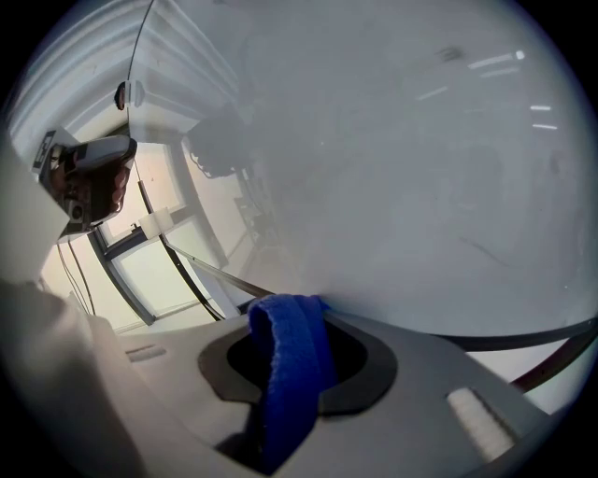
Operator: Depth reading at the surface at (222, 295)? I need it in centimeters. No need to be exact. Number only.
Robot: 101
